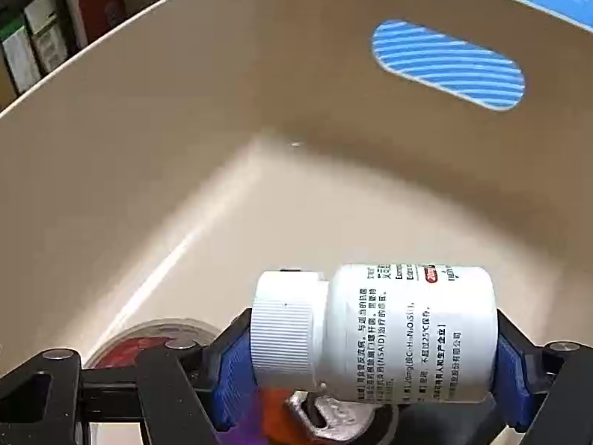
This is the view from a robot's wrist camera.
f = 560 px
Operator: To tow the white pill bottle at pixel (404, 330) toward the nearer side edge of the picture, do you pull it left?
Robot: no
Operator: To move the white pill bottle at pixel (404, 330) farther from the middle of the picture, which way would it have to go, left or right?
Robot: right
